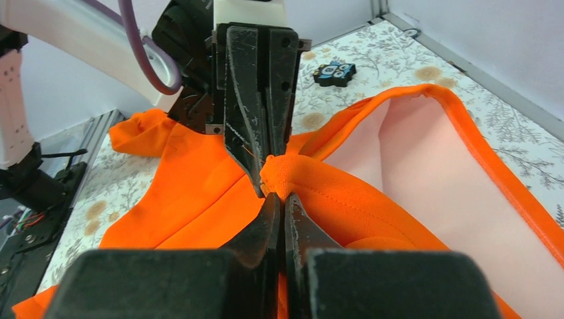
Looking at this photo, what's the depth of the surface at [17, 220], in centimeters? 53.5 cm
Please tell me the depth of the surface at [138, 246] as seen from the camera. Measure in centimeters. 38.1 cm
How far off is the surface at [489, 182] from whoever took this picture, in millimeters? 308 mm
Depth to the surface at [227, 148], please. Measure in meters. 0.246 m
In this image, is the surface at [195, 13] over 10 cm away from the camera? Yes
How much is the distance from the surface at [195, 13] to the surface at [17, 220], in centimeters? 55.7 cm
